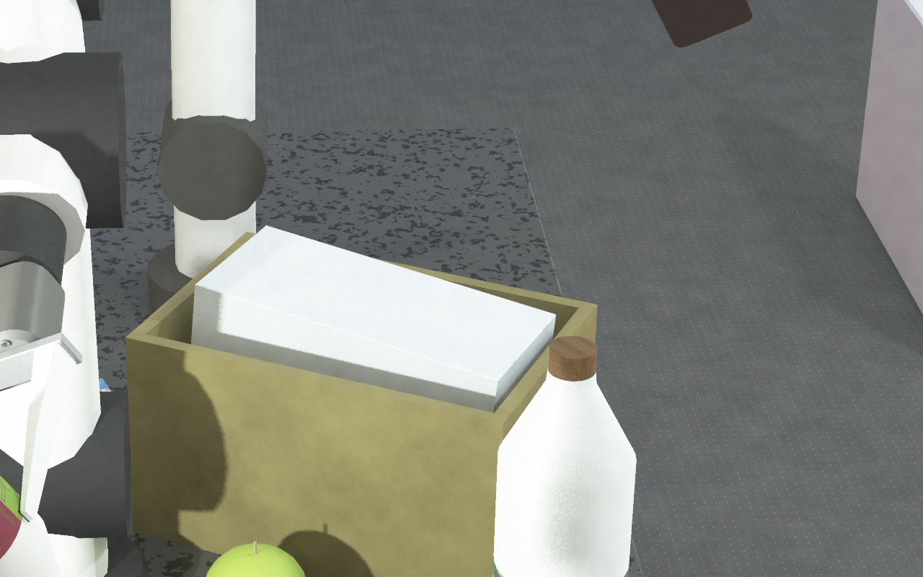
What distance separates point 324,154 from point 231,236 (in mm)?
373

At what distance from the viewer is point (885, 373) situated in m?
3.509

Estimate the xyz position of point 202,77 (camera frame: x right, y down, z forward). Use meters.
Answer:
(-0.223, -0.182, 2.100)

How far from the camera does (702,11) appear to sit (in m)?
2.189

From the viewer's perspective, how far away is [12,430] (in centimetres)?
166.6

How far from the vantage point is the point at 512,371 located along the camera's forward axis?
1.778 m

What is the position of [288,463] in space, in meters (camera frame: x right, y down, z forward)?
(-0.127, 0.129, 1.796)

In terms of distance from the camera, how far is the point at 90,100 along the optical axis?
1.383 m

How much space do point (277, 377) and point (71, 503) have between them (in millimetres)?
179

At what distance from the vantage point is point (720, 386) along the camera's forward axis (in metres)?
3.459

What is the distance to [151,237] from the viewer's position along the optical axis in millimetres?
2344

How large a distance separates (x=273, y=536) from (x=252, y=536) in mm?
18

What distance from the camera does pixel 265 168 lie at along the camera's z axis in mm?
2125

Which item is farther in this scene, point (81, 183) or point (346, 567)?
point (346, 567)

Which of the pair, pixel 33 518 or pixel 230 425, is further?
pixel 230 425

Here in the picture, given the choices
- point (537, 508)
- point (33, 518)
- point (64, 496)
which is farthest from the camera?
point (64, 496)

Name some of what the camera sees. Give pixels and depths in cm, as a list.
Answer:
- box (366,322): 180.2 cm

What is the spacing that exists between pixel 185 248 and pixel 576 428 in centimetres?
75.5
